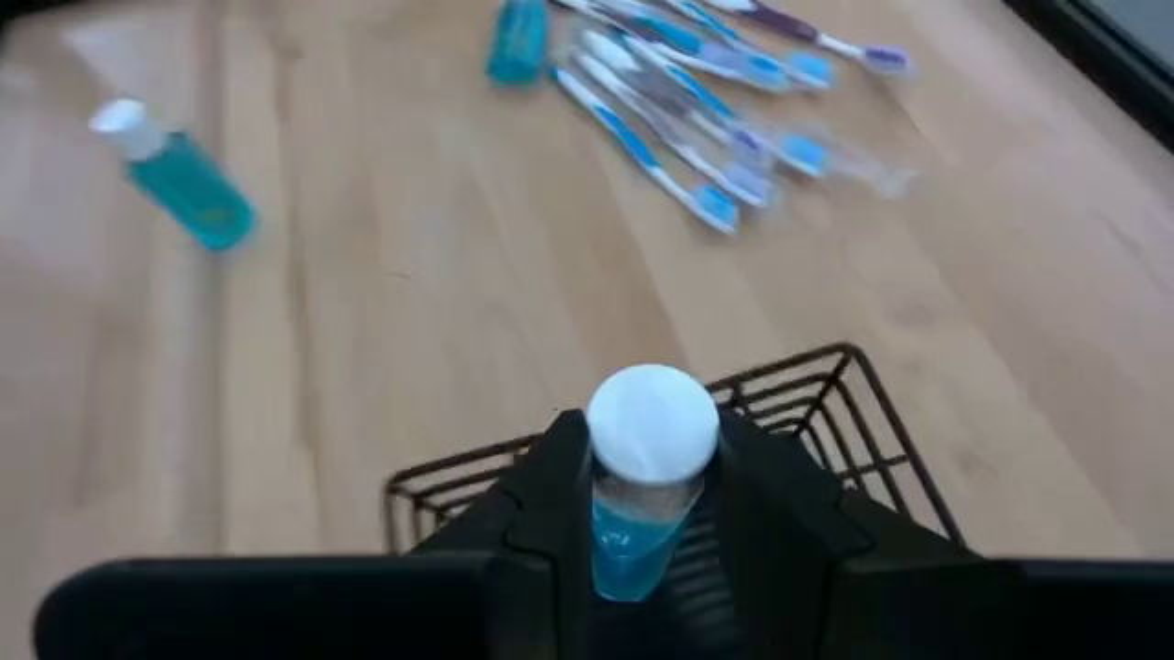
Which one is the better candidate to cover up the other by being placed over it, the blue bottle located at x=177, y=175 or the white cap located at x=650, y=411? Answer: The blue bottle
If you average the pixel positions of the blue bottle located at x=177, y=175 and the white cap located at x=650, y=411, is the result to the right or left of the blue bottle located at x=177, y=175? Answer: Right
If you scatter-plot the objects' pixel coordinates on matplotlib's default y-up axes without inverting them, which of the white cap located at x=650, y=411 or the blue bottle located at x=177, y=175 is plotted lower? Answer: The blue bottle
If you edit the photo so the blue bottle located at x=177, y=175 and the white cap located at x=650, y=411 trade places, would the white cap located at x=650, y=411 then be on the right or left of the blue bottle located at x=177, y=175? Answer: Left
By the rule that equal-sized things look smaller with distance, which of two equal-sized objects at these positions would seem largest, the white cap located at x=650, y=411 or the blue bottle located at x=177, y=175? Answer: The white cap
